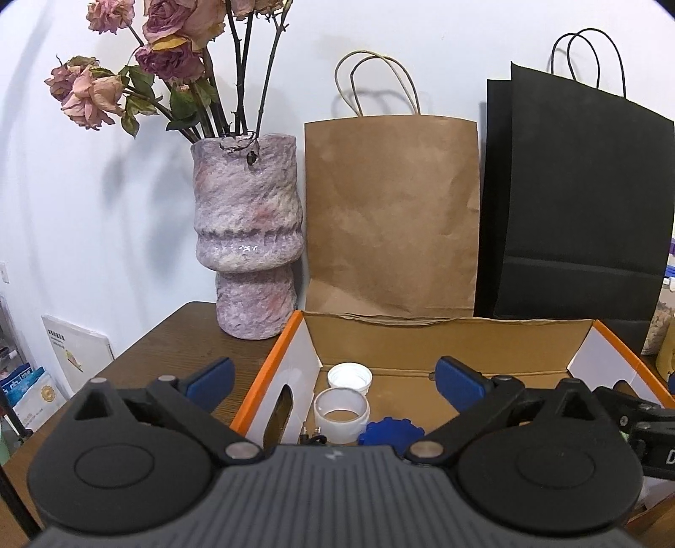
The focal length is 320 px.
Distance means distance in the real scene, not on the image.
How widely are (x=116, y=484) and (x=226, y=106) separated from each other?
0.476m

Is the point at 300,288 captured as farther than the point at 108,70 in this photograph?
Yes

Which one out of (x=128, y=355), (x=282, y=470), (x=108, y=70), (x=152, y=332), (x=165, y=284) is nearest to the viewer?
(x=282, y=470)

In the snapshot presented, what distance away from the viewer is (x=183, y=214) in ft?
1.554

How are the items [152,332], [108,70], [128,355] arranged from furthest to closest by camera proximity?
1. [152,332]
2. [128,355]
3. [108,70]

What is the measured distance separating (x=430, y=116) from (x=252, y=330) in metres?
0.328

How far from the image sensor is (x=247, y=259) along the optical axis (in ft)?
1.078

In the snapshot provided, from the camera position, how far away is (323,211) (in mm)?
374

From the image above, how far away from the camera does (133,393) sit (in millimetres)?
83

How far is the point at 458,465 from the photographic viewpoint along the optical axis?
0.053 m

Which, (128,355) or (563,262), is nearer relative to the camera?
(563,262)

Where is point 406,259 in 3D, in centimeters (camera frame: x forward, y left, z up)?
(34.7, -7.8, 2.5)

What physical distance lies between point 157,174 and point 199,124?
0.670ft

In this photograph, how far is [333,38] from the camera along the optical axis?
1.090 ft

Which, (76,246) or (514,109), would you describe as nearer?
(514,109)

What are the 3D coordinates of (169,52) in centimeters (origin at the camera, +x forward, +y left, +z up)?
(18.8, 14.3, 19.7)

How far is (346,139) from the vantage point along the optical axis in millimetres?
341

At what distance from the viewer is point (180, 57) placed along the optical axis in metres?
0.199

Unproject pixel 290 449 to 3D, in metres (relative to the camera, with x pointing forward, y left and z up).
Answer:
(0.060, 0.010, -0.036)

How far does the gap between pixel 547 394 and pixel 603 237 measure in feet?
0.962

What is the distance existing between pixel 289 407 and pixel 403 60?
1.364 ft

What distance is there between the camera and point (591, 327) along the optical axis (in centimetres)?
26.2
